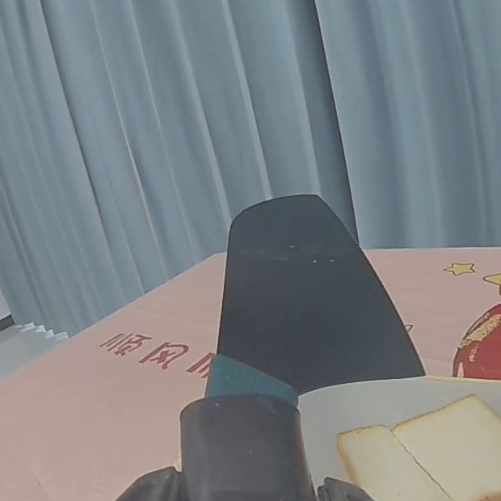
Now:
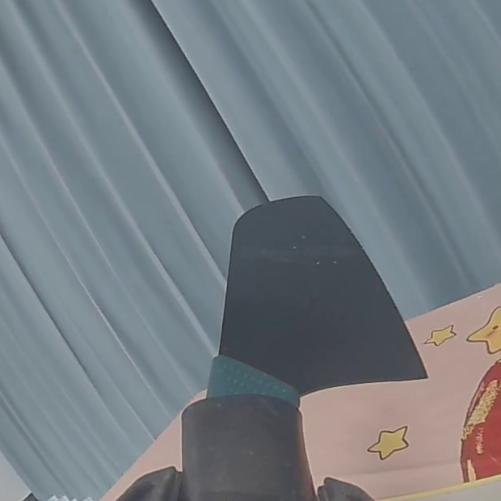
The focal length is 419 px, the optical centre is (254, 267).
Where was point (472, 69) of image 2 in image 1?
out of view
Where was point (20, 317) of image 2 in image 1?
[51, 145]
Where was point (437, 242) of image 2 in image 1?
[474, 198]
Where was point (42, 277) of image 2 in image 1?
[85, 111]
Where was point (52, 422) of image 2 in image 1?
[53, 253]
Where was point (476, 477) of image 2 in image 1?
[464, 375]
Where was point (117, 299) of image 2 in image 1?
[153, 152]
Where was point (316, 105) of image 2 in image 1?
[411, 28]
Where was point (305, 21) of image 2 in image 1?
out of view
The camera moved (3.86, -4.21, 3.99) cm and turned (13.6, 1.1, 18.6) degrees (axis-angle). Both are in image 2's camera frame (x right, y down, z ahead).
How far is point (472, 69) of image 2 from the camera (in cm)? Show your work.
Match in image 1: out of view, so can't triangulate
Depth ~ 75.8 cm
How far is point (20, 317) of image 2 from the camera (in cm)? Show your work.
Match in image 1: (51, 145)
Lens distortion: too large to triangulate
Depth ~ 176.6 cm
